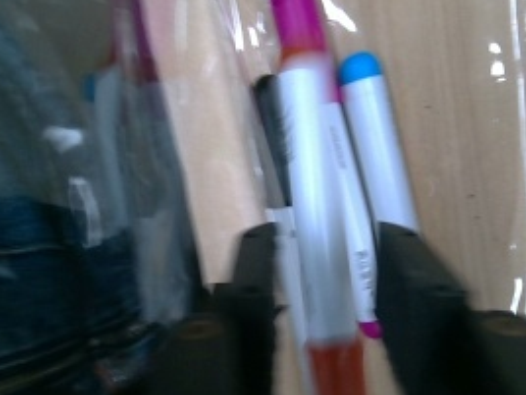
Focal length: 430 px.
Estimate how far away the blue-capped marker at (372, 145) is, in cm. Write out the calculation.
True size ≈ 1.5 cm
Endpoints: (356, 149), (398, 139)
Size in the image = sqrt((398 - 356)^2 + (149 - 139)^2) = 43 px
Depth = focal length * true size / size in the image = 430 * 1.5 / 43 = 15.0 cm
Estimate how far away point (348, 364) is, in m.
0.162
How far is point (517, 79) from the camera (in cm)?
14.8
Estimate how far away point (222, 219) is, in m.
0.178
